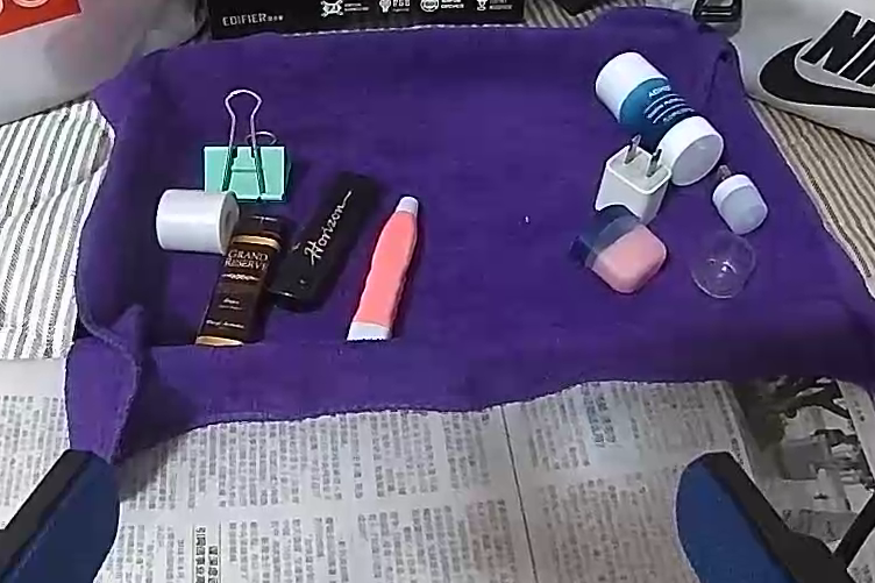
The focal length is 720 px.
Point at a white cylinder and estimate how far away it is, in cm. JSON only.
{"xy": [192, 220], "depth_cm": 30.7}
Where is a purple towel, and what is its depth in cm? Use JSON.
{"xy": [490, 126], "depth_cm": 38.2}
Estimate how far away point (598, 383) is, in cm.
28.6
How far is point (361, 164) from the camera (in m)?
0.362
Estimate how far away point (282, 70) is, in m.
0.384
